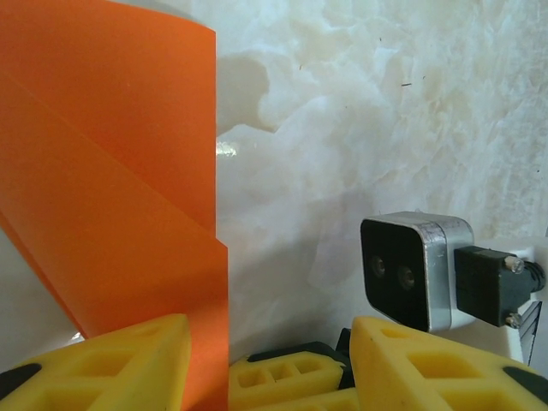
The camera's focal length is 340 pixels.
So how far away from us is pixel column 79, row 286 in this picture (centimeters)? Maybe 8.8 centimeters.
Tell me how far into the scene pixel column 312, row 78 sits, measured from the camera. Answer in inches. It's roughly 5.5 inches from the lens.
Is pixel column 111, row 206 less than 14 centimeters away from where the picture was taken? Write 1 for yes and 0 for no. 1
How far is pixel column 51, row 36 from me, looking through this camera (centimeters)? It's roughly 7.9 centimeters from the lens.
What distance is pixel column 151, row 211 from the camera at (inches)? 3.7 inches from the camera.
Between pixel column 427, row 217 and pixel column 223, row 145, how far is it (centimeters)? 7.6 centimeters or so.
